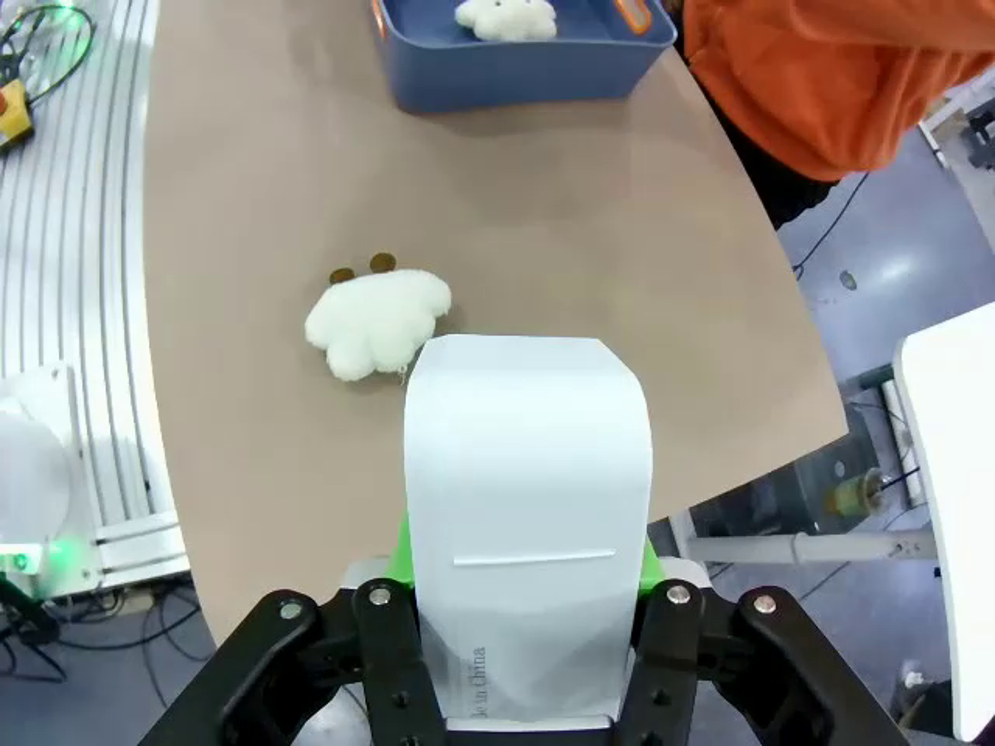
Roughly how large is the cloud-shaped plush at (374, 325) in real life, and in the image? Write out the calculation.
True size ≈ 10.4 cm
Opposite edges: (306, 339), (448, 310)
Size in pixels = √((448 - 306)² + (339 - 310)²) = 145 px
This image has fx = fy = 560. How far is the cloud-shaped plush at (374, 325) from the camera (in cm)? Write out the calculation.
Depth = focal length × true size / size in pixels = 560 × 10.4 / 145 = 40.2 cm
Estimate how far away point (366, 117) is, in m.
0.47
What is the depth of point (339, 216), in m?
0.44
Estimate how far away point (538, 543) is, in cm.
9.8
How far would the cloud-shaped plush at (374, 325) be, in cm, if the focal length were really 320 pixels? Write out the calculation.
Depth = focal length × true size / size in pixels = 320 × 10.4 / 145 = 23.0 cm
